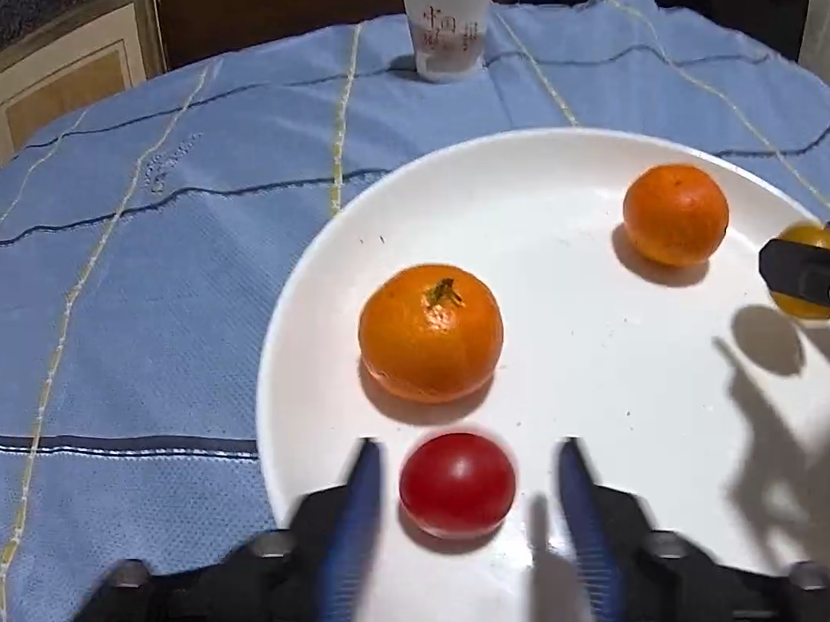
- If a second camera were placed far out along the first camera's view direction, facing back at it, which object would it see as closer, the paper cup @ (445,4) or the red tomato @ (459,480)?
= the paper cup
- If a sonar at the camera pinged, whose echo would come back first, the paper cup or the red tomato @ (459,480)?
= the red tomato
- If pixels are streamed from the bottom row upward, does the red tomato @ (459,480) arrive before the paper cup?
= yes
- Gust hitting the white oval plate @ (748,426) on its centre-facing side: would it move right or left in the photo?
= right
